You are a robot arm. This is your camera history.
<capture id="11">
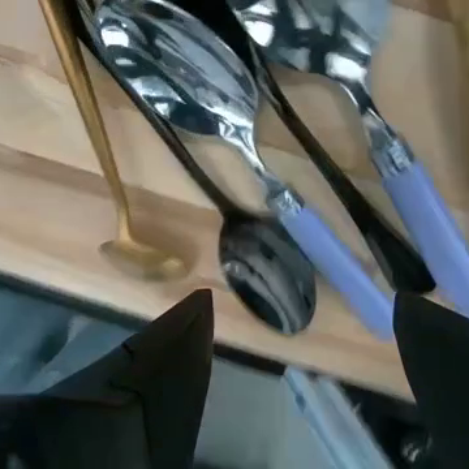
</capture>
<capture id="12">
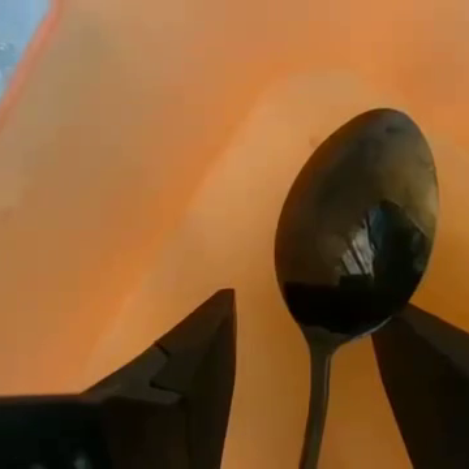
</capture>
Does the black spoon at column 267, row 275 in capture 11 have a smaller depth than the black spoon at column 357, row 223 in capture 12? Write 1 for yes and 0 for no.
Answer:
0
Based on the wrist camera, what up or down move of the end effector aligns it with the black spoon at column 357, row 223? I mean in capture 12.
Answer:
up: 1.1 inches
